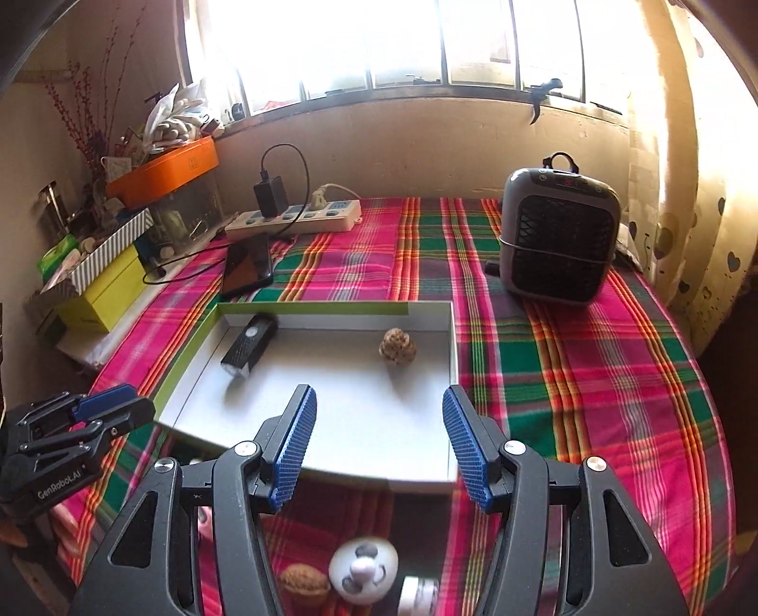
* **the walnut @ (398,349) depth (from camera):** 21.8 centimetres
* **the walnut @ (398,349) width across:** 2.8 centimetres
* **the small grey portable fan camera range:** 21.2 centimetres
